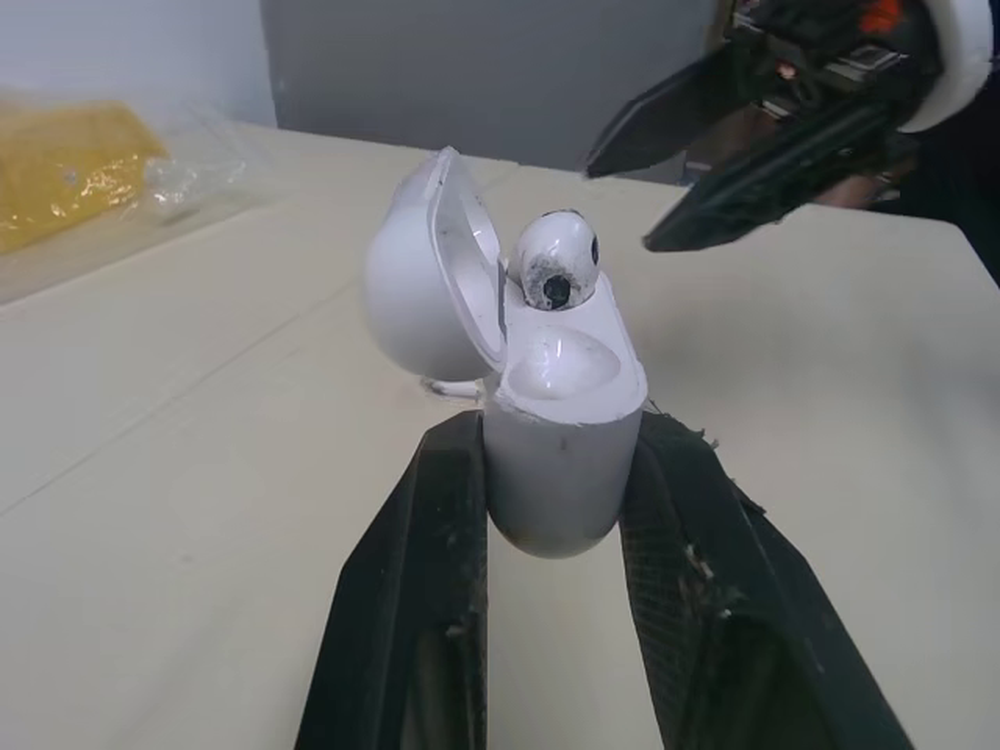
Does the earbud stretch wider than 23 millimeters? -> No
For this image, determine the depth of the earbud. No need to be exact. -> About 83 millimeters from the camera.
